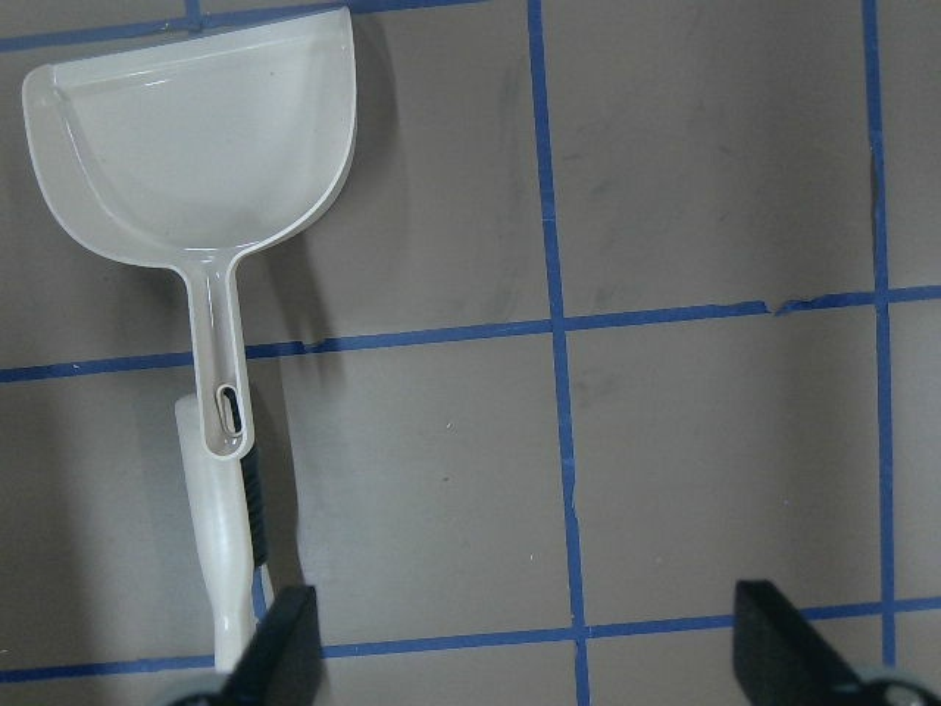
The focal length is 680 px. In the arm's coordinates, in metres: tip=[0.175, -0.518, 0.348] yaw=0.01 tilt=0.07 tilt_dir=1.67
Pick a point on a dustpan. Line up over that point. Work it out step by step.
Dustpan: pixel (205, 146)
Where the gripper would land: (497, 418)
Gap right in the image: about -0.206 m
Gap up in the image: about 0.202 m
Image right, in the arm's axes = (cos(yaw), sin(yaw)) = (cos(0.01), sin(0.01)) = (1.000, 0.010)
Image up, in the arm's axes = (-sin(yaw), cos(yaw)) = (-0.010, 1.000)
Move = gap right * image right + gap up * image up = -0.206 * (1.000, 0.010) + 0.202 * (-0.010, 1.000) = (-0.208, 0.200) m
Goal = tip + move = (0.175, -0.518) + (-0.208, 0.200) = (-0.033, -0.318) m
Length of the move = sqrt((-0.208)^2 + 0.200^2) = 0.289 m
Lined up to begin with (within 0.02 m)? 0.289 >= 0.02, so no
